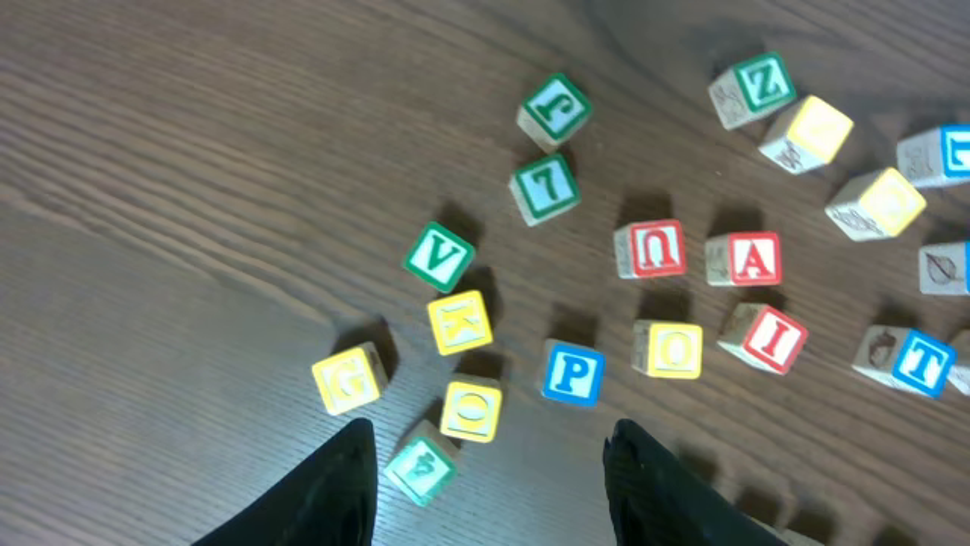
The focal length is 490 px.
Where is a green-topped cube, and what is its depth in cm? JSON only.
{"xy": [556, 108], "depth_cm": 27.7}
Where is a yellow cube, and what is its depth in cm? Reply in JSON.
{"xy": [456, 313], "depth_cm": 27.1}
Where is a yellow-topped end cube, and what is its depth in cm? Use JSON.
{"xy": [473, 399], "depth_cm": 27.0}
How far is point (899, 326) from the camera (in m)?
0.308
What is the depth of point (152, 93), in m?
0.301
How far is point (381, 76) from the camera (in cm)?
30.5
